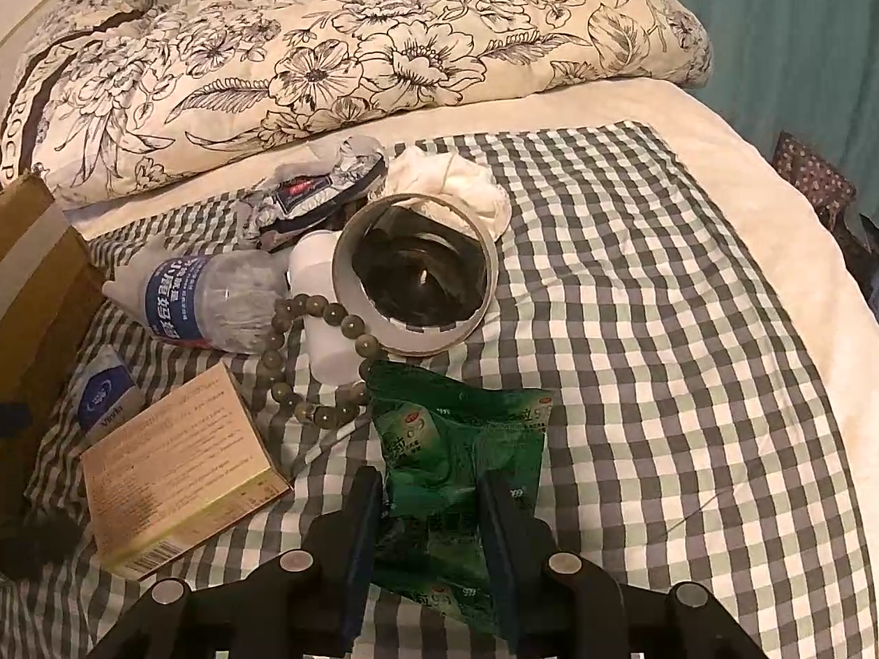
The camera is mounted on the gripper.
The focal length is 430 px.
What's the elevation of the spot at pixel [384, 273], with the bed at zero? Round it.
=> 1 inch
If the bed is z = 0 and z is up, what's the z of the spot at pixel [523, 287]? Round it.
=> 0 inches
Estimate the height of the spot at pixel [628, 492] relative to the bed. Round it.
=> 0 inches
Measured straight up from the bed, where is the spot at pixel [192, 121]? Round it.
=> 3 inches
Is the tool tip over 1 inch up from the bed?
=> Yes
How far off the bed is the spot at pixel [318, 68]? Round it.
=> 3 inches
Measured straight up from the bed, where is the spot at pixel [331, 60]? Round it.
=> 3 inches
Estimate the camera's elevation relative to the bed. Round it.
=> 7 inches
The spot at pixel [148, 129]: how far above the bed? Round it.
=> 4 inches
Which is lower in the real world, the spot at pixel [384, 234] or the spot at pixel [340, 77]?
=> The spot at pixel [384, 234]
